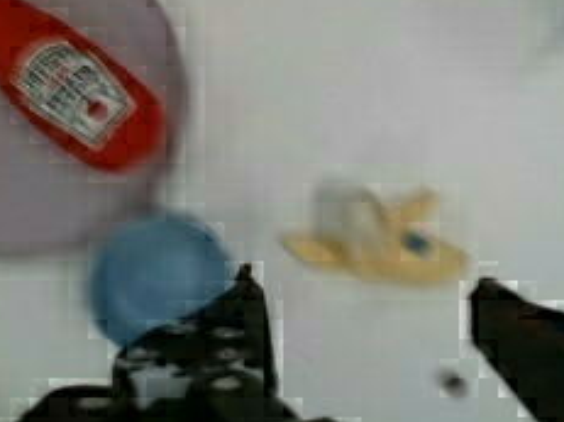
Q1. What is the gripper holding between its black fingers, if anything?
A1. The gripper is holding nothing between its fingers.

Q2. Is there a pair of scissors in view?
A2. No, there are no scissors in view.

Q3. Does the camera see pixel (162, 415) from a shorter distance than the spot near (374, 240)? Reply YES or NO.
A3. YES

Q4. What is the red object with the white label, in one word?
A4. Bottle

